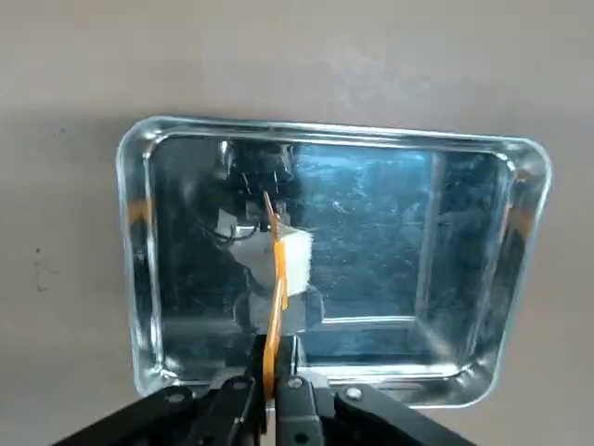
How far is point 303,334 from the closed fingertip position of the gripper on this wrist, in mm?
123

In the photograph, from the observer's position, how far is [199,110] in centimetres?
22.2

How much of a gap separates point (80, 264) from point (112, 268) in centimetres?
2.1

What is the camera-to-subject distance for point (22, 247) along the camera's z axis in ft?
0.78

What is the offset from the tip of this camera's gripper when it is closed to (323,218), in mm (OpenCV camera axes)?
(26, -58, 92)

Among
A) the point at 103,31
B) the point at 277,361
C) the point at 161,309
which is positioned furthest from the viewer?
the point at 161,309

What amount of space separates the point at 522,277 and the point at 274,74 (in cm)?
21.8

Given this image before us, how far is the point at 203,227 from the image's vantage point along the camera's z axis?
0.792 feet

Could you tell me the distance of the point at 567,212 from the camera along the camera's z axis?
0.865 ft

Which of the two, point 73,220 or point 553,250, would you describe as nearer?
point 73,220

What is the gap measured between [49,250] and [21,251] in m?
0.02

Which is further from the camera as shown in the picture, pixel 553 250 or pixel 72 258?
pixel 553 250

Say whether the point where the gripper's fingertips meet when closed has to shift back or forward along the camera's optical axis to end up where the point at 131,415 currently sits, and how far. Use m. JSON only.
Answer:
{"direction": "back", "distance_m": 0.062}

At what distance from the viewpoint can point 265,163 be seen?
233 mm

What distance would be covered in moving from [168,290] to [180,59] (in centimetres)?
15.1

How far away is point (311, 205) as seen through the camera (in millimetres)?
244

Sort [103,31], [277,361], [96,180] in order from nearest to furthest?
[277,361]
[103,31]
[96,180]

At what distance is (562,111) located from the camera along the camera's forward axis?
24.1 cm

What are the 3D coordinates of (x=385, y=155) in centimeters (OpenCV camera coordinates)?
(5.8, -4.5, 23.7)

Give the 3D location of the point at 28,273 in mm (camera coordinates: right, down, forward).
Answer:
(-184, 33, 243)

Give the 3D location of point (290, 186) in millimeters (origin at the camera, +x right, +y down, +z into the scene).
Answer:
(-5, -25, 239)

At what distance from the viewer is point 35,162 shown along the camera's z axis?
223mm

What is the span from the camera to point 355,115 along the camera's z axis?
0.758ft

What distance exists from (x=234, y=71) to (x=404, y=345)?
0.769ft

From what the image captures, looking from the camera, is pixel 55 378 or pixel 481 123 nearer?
pixel 481 123

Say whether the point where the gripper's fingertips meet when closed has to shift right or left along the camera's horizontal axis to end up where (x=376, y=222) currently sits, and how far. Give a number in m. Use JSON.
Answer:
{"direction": "right", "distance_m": 0.063}

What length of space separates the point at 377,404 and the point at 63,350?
258mm
